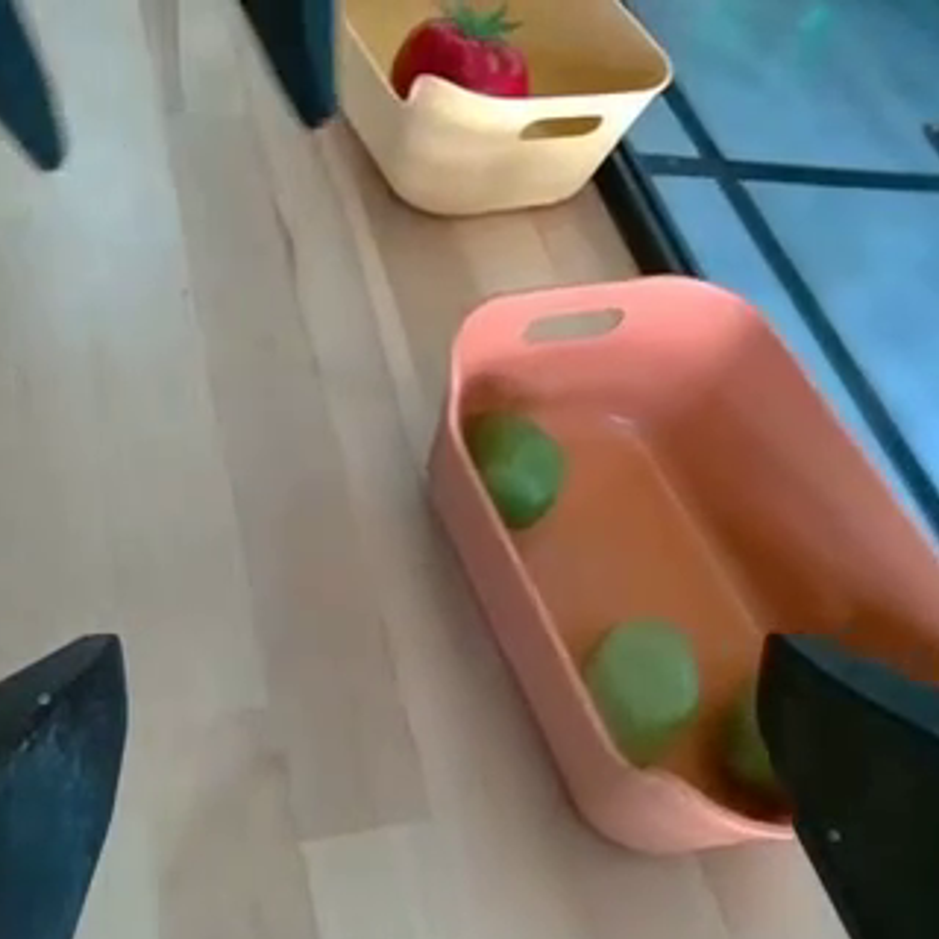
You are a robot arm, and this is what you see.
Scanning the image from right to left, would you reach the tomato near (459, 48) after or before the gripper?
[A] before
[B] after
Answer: [A]
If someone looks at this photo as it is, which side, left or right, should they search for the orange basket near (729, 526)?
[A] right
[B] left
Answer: [A]
